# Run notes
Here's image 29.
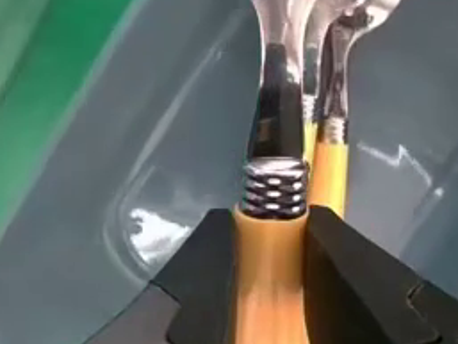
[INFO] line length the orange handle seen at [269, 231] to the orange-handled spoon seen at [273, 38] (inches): 1.2
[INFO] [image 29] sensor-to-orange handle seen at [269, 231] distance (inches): 3.8
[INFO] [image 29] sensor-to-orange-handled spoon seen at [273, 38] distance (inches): 3.7
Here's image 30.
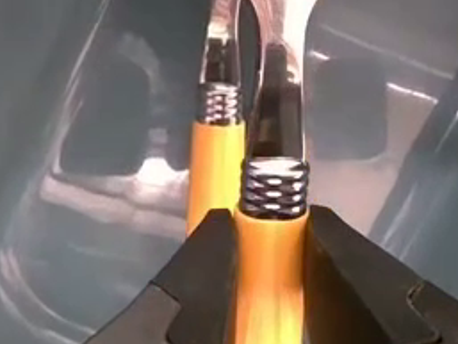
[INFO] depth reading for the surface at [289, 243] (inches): 3.8
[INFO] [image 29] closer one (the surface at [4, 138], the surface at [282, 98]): surface at [282, 98]
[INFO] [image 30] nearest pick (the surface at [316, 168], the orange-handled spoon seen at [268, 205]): orange-handled spoon seen at [268, 205]
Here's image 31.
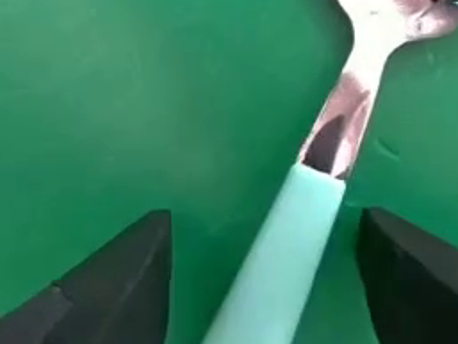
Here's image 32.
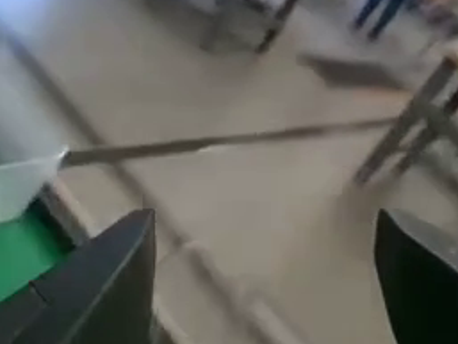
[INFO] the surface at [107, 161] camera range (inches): 79.2
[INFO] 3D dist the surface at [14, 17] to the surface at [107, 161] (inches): 36.8
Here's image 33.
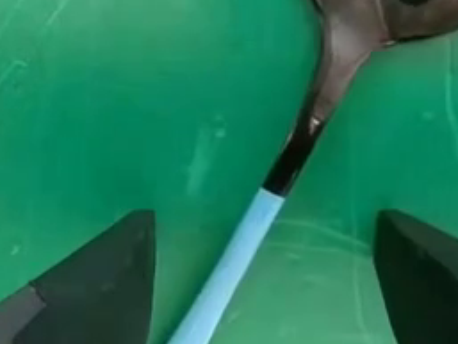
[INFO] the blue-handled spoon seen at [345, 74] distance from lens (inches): 3.7
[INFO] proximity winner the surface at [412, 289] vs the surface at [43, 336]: surface at [43, 336]
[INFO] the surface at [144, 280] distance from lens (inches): 3.8
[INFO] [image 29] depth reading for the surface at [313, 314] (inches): 3.7
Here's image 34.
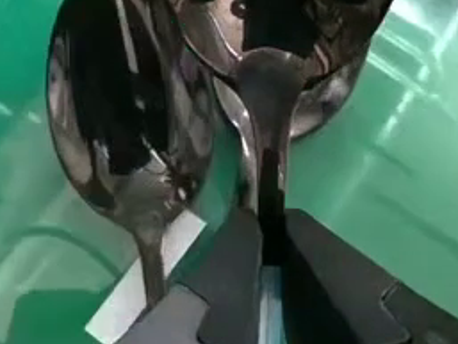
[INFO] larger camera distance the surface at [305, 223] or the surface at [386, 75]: surface at [386, 75]
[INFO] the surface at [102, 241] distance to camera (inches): 6.2
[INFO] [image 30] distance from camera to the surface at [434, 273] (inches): 6.5
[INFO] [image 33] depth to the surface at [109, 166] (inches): 4.1
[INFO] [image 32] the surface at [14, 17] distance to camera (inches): 97.4
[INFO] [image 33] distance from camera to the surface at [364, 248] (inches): 4.1
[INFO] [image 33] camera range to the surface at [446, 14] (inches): 3.5
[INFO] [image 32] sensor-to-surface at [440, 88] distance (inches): 113.0
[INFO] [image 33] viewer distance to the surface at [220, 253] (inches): 4.2
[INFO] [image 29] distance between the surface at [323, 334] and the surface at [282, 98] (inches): 1.5
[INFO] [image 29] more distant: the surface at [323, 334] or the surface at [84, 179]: surface at [84, 179]
